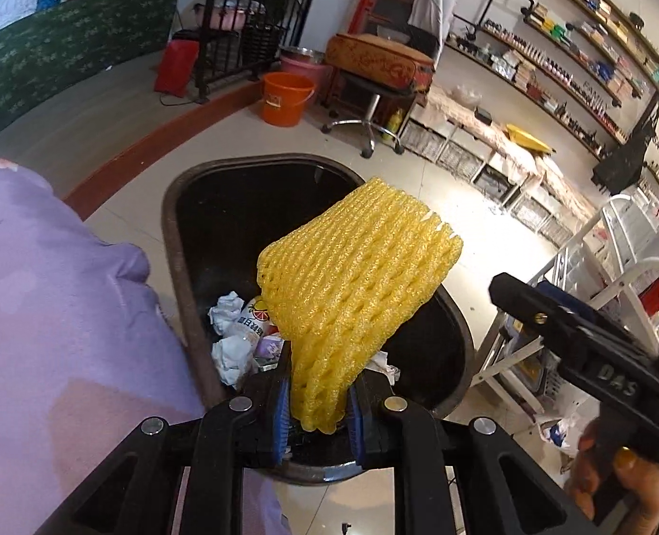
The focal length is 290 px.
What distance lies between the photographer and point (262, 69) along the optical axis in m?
1.565

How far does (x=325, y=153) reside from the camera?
4.669 feet

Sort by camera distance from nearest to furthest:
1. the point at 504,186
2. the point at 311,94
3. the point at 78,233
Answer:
1. the point at 78,233
2. the point at 311,94
3. the point at 504,186

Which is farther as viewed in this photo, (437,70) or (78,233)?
(437,70)

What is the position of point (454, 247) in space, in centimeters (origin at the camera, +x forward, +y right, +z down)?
(10.1, 4.6, -0.8)

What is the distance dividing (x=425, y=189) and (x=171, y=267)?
1.518 metres

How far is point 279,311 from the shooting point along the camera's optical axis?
120mm

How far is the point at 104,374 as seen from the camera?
0.313 ft

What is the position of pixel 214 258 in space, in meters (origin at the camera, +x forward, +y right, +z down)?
(0.345, -0.143, -0.012)

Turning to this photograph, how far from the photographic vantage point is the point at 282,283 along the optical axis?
0.405ft

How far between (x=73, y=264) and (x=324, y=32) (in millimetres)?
2232

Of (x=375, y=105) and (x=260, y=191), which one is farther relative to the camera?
(x=375, y=105)

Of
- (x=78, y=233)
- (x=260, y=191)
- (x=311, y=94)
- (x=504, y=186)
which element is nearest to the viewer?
(x=78, y=233)

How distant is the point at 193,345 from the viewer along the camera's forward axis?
157mm

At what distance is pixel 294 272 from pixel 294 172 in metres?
0.223

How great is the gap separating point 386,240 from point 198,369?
0.414 feet

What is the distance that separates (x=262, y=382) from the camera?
0.278 ft

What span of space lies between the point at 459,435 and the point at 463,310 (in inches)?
43.99

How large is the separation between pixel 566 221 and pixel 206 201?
7.149 ft

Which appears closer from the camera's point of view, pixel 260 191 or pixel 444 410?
pixel 444 410

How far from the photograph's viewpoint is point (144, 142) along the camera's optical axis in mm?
954

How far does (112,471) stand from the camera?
0.040 metres

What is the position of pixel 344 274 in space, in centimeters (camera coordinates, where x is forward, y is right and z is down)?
(10.7, 0.6, 0.3)
